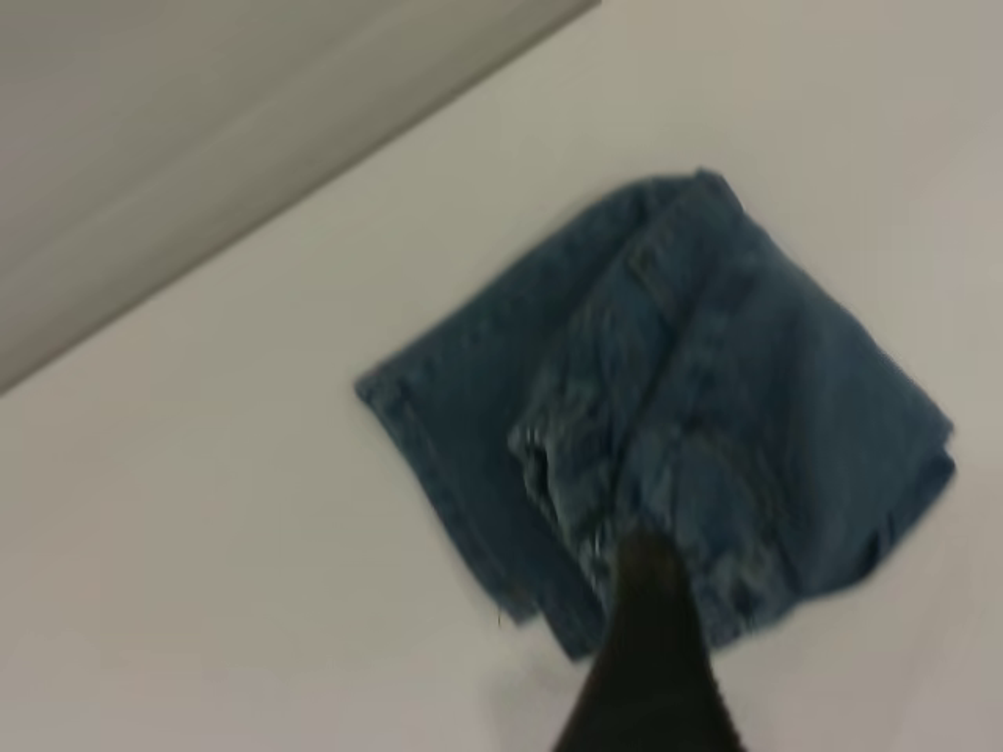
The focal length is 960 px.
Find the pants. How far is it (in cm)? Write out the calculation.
Pixel: (673, 406)
Opposite edges: (476, 580), (840, 306)
Size in pixels = √((840 − 476)² + (580 − 306)²) = 456 px
True size ≈ 27.0 cm
Distance from the camera = focal length × true size / size in pixels = 960 × 27.0 / 456 = 56.8 cm
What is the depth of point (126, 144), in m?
0.596
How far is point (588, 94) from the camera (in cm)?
68.2
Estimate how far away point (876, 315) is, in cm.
61.9
